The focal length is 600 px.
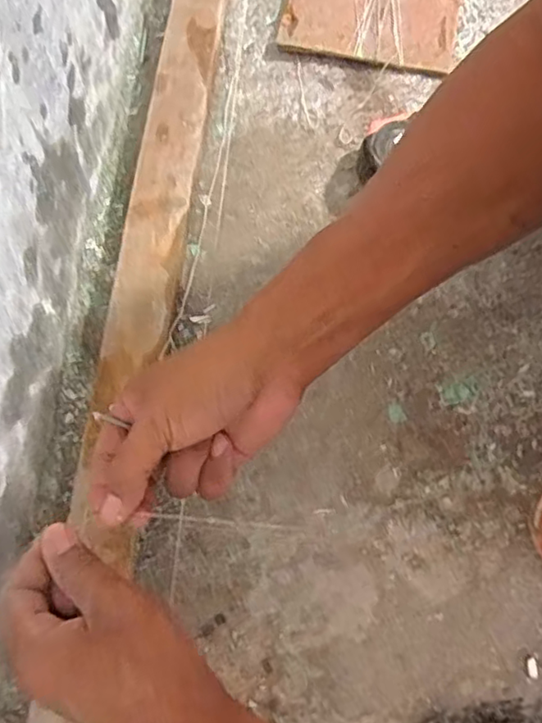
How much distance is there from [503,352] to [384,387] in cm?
10.9

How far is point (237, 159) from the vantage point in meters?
0.59

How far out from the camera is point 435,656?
0.46 m

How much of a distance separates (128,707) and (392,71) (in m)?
0.59

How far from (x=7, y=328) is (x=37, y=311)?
0.150 ft

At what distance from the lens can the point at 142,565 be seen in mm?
473

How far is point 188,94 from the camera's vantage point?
22.52 inches

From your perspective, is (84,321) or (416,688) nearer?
(416,688)

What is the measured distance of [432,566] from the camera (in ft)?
1.56

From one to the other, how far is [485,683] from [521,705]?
27mm

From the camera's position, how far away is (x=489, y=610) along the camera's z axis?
18.48 inches

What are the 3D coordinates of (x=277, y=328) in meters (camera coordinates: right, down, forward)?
(0.004, -0.019, 0.337)

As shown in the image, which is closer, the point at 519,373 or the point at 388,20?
the point at 519,373

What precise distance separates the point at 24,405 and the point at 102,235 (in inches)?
7.43

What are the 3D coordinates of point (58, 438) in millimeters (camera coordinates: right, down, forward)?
(-175, 63, 496)

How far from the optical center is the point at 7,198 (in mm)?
402

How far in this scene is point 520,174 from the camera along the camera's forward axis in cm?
31.9

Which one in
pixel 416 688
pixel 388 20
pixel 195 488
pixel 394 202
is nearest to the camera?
pixel 394 202

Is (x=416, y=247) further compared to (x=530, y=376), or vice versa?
(x=530, y=376)

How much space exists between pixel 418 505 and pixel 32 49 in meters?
0.45

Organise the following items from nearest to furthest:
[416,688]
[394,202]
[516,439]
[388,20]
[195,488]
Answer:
[394,202] → [195,488] → [416,688] → [516,439] → [388,20]

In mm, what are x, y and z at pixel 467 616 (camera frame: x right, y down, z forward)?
(149, 193, 469)

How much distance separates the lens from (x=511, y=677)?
454mm
